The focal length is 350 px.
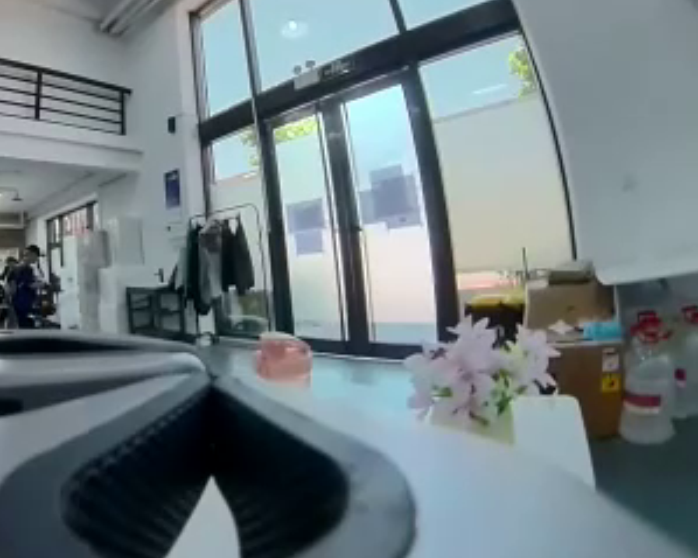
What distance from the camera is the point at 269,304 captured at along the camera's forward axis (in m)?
3.44

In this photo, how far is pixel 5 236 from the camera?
3526 millimetres

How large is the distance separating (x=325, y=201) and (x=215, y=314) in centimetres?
171.9

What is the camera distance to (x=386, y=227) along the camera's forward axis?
2955mm

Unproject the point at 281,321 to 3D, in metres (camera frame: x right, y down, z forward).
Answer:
(-0.632, 0.415, 3.420)

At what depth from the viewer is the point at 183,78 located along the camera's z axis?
121.89 inches

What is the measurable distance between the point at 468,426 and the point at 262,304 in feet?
10.42

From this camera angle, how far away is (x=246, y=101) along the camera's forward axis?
3.15m

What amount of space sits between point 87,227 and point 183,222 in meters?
1.83

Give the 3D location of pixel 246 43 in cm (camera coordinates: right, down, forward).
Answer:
(-93.0, -245.0, 305.9)

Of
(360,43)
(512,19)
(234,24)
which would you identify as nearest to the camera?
(512,19)

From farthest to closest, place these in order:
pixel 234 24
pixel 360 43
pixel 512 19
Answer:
pixel 234 24 > pixel 360 43 > pixel 512 19

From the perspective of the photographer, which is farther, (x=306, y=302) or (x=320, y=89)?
(x=306, y=302)

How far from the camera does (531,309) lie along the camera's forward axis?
2136mm

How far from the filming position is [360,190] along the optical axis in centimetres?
299.6

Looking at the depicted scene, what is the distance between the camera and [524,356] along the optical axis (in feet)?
1.55

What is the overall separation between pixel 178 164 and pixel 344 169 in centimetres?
174.3

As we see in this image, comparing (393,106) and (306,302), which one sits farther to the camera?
(306,302)

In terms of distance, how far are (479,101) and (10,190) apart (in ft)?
17.10

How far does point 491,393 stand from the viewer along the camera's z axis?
17.53 inches

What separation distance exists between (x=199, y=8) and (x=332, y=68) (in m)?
2.04

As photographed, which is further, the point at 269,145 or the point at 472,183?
the point at 269,145

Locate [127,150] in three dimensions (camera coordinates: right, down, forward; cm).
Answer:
(-250.1, -145.7, 332.1)
